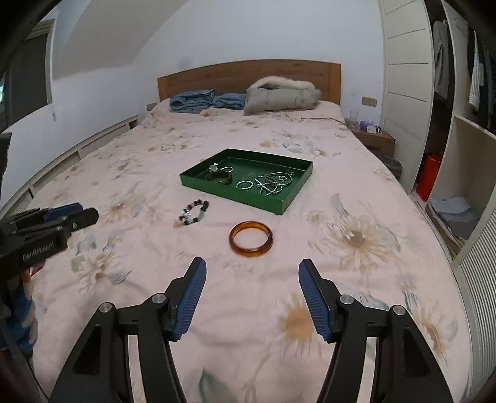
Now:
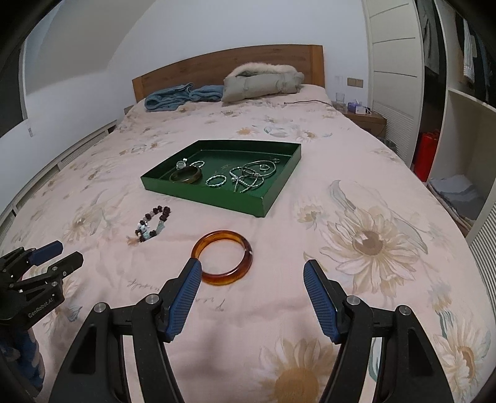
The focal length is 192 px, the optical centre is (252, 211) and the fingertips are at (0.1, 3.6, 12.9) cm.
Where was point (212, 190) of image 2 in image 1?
[241, 191]
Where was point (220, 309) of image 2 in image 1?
[250, 271]
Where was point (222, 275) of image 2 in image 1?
[252, 249]
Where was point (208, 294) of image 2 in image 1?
[241, 261]
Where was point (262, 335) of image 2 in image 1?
[278, 290]
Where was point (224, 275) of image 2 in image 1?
[253, 250]
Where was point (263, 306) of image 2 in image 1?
[280, 271]
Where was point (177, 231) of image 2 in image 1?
[215, 219]
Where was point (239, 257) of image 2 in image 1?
[264, 239]
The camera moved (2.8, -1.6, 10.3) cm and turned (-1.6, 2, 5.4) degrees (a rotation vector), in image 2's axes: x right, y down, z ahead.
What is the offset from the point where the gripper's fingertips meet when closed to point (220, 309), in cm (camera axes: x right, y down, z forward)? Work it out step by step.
Same point in image 1: (250, 271)
Lens distortion: too large to triangulate
Depth by eye ≈ 17.4 cm
Right of the camera ≈ -3.3 cm
Down from the camera ≈ 9.9 cm
From the fingertips = (right, down, depth) − fingertips = (-3.3, 9.9, 17.4) − (0.1, 3.6, 12.9) = (-3.4, 6.3, 4.5) cm
Between the fingers? no
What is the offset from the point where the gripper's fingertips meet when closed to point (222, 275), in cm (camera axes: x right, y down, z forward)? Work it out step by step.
Same point in image 1: (252, 249)
Lens distortion: too large to triangulate
Depth by eye ≈ 19.7 cm
Right of the camera ≈ -3.2 cm
Down from the camera ≈ 6.9 cm
From the fingertips = (right, down, depth) − fingertips = (-3.2, 6.9, 19.7) − (0.1, 3.6, 12.9) = (-3.3, 3.3, 6.8) cm
Between the fingers? no
